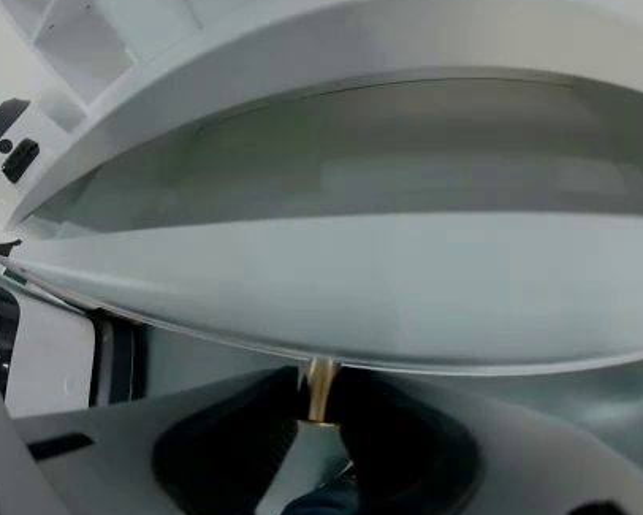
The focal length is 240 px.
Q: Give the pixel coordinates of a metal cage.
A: No metal cage visible
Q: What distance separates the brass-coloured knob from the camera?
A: 93 mm
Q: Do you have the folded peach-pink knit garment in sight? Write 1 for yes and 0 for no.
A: 0
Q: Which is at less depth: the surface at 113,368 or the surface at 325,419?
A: The surface at 325,419
